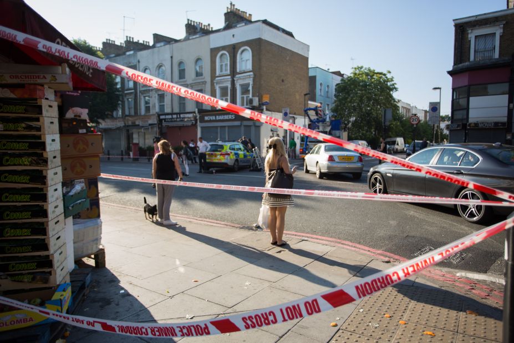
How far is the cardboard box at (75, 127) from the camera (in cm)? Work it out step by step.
Edges: (59, 128), (90, 127)
Actual span ≈ 36.1 cm
Apparent span = √((90 − 59)² + (128 − 127)²) = 31 px
Focal length ≈ 340 px
Depth = focal length × actual span / apparent span = 340 × 36.1 / 31 = 395.9 cm
